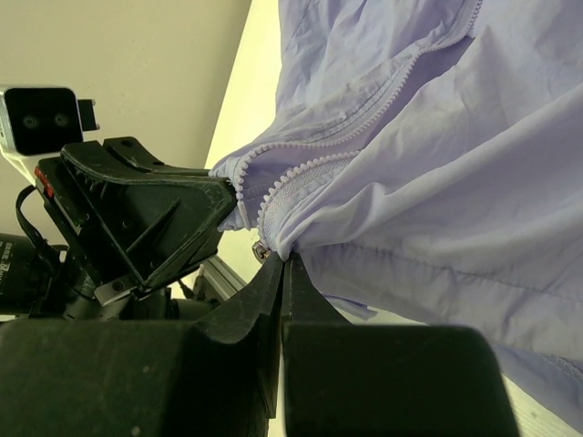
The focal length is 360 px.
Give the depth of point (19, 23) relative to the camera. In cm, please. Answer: 53.1 cm
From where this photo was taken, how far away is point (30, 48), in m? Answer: 0.545 m
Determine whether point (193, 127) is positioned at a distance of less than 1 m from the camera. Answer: Yes
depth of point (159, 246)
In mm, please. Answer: 207 mm
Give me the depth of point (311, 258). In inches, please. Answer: 6.5 in
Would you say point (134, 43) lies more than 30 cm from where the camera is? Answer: Yes
